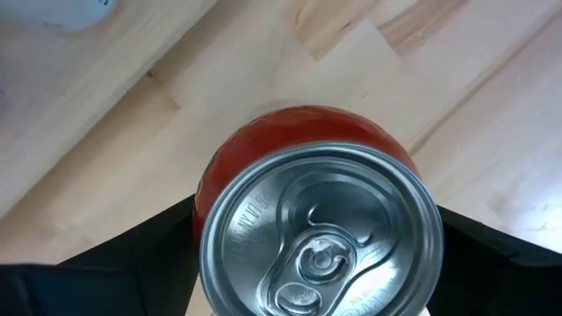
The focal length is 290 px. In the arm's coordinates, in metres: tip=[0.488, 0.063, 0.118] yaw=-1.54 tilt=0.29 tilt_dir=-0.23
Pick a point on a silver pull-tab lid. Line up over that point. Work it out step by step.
Silver pull-tab lid: pixel (318, 230)
Going straight down, the gripper lands at: (304, 206)
Error right in the image ≈ -0.002 m
Error up in the image ≈ 0.002 m
Image right, in the arm's axes = (cos(yaw), sin(yaw)) = (cos(-1.54), sin(-1.54)) = (0.031, -1.000)
Image up, in the arm's axes = (-sin(yaw), cos(yaw)) = (1.000, 0.031)
Move = error right · image right + error up · image up = -0.002 · (0.031, -1.000) + 0.002 · (1.000, 0.031) = (0.002, 0.002) m
Goal = tip + move = (0.488, 0.063) + (0.002, 0.002) = (0.490, 0.065) m
Distance to move = √(0.002² + 0.002²) = 0.003 m
Lined up to begin with (within 0.02 m)? 0.003 < 0.02, so yes
